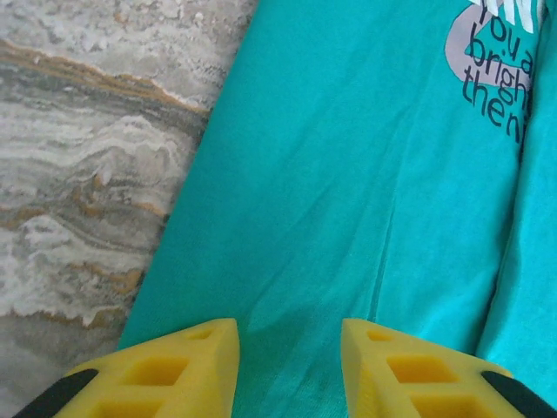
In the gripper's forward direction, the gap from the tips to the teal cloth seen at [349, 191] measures 4 centimeters.
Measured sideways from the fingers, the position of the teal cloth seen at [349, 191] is 2 centimeters to the right.
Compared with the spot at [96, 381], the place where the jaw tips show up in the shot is higher.
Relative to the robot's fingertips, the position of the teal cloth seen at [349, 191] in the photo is higher.
